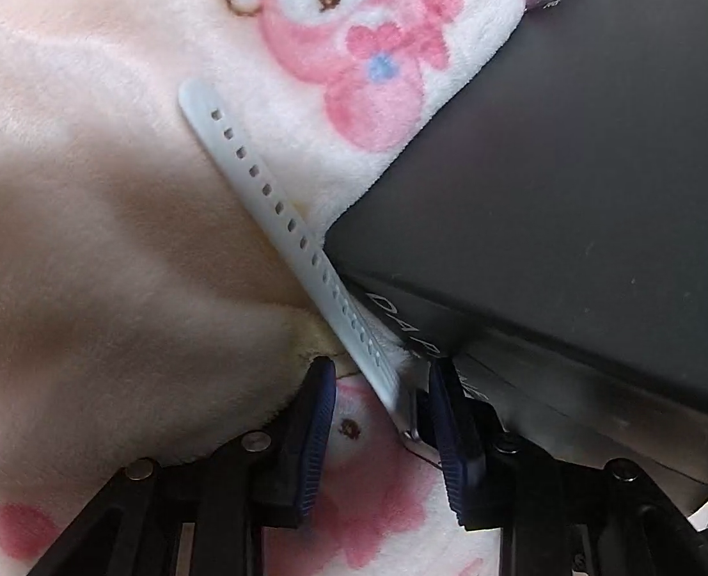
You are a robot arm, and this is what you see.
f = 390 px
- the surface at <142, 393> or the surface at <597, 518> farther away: The surface at <142, 393>.
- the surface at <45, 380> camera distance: 6.9 cm.
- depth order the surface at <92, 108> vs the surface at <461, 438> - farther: The surface at <461, 438>.
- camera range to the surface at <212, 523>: 6.1 cm.
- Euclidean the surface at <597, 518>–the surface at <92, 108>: 13.7 cm.
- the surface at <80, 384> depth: 7.4 cm.
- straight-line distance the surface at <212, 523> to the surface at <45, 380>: 5.1 cm.
